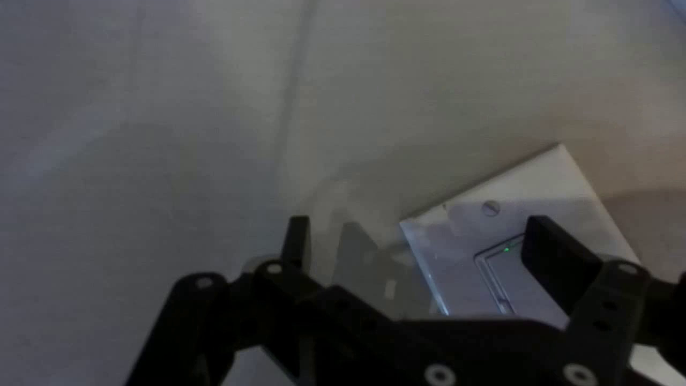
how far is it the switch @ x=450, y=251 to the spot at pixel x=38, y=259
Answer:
It comes to 26.7 centimetres.
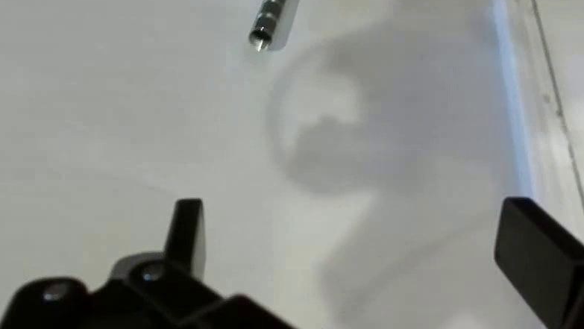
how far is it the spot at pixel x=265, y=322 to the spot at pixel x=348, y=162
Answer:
It comes to 38.4 centimetres.
